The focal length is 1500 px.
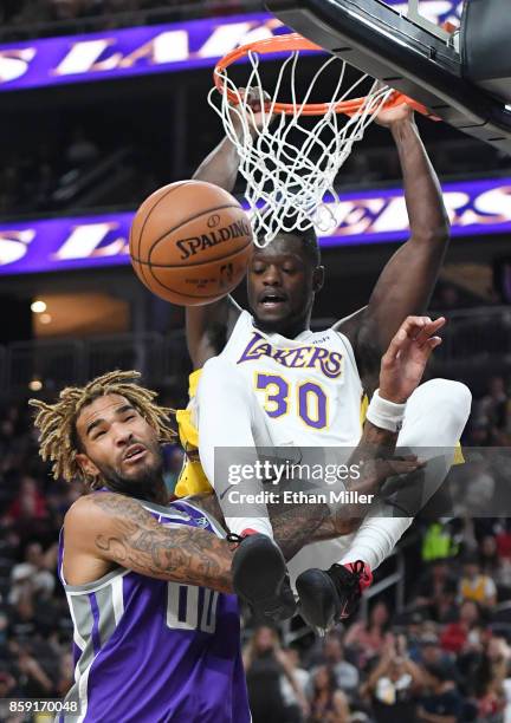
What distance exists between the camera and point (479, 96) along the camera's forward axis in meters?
4.55

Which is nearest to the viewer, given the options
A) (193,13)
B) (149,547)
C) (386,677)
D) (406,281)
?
(149,547)

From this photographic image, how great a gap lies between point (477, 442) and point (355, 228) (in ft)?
13.2

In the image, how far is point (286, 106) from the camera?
19.1 ft

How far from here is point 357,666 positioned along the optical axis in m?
10.1

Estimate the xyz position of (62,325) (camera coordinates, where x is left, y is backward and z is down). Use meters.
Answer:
(2.34, -18.19, -0.44)

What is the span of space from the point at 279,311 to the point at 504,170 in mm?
8530

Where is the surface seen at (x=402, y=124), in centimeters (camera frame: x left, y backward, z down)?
(-52, -532, -84)

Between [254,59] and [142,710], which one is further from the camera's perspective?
[254,59]

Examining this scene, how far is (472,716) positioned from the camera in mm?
9352

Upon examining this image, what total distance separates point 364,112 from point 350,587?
1792 mm

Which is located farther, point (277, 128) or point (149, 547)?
point (277, 128)

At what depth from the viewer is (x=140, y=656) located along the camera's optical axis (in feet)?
15.0

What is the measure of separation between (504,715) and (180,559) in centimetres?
544

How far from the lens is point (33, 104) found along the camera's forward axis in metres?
17.0

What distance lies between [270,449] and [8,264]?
33.7 ft

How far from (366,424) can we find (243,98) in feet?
4.95

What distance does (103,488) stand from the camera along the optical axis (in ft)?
15.6

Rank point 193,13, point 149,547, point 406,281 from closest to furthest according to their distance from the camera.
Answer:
1. point 149,547
2. point 406,281
3. point 193,13

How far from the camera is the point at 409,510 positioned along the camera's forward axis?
5027mm

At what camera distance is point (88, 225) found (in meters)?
14.6

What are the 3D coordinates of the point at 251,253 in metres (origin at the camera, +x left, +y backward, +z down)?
(0.01, -4.99, -0.36)

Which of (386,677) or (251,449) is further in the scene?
(386,677)
